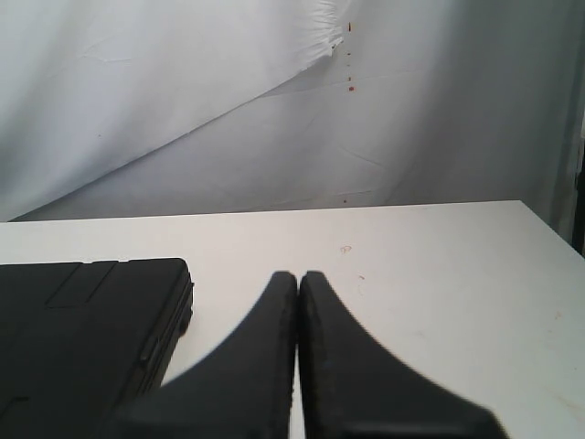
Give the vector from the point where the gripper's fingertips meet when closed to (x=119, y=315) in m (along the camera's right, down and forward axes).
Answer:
(-0.151, 0.066, 0.272)

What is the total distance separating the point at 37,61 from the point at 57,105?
8.7cm

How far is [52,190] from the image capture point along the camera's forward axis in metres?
1.005

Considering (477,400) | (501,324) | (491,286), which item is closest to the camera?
(477,400)

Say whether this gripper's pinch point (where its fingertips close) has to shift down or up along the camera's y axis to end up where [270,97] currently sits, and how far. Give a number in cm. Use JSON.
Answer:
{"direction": "up", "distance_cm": 24.5}

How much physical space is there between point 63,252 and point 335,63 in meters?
0.598

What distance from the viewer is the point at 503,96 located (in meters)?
0.931

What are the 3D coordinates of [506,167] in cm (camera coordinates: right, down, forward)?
(47.0, -7.1, 99.2)

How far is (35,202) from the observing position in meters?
1.017

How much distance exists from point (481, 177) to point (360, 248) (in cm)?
53.6

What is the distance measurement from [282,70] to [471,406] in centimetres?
88.7

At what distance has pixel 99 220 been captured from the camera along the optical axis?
0.721 meters

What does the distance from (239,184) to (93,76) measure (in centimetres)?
36.1

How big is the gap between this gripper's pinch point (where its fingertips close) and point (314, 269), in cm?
43.8

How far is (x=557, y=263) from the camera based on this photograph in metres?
0.544

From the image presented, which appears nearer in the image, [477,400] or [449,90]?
[477,400]

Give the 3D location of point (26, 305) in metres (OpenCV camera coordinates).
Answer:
(-0.241, 0.095, 0.414)

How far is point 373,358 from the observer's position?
74mm

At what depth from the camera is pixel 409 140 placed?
96.8 cm

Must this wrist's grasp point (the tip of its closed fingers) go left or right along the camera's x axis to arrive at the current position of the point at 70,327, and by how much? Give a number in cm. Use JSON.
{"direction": "left", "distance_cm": 18.6}

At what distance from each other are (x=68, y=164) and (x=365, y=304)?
2.519 ft

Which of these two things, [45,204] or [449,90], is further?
[45,204]

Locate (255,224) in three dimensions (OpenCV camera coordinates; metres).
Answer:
(-0.055, 0.036, 0.676)

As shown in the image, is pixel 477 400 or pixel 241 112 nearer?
pixel 477 400

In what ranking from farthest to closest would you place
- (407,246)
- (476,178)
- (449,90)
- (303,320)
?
1. (476,178)
2. (449,90)
3. (407,246)
4. (303,320)

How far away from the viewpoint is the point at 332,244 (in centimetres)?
60.9

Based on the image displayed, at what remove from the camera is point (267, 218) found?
27.44 inches
